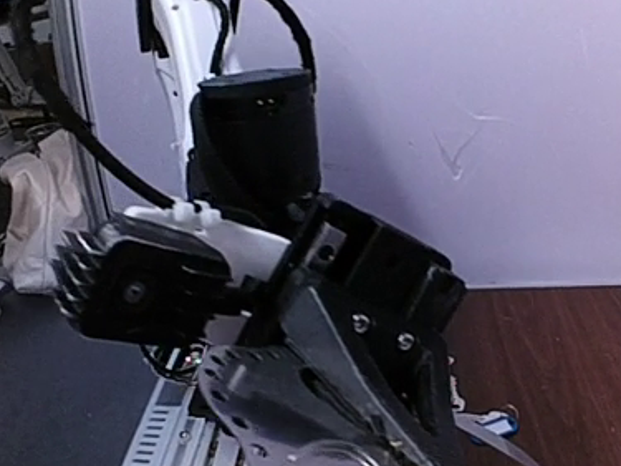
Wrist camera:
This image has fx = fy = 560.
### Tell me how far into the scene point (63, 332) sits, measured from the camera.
approximately 0.68 m

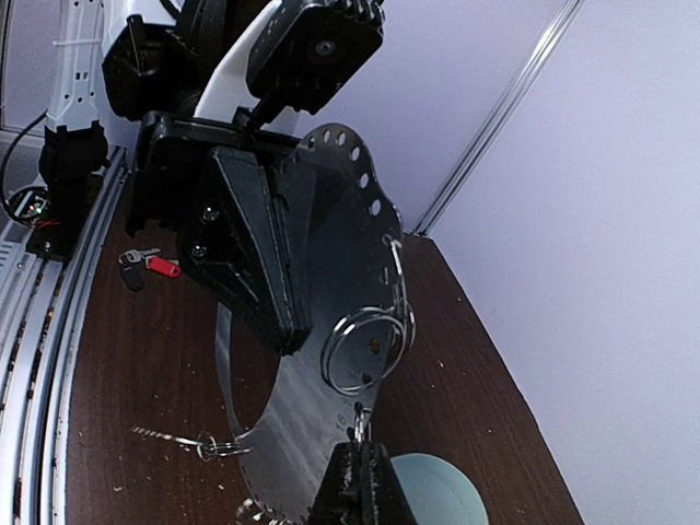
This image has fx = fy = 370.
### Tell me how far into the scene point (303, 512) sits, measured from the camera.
approximately 0.12 m

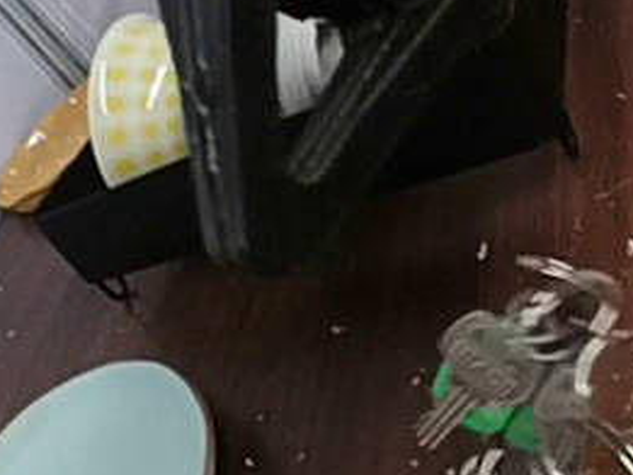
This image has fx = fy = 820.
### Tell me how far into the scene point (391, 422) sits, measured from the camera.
approximately 0.29 m

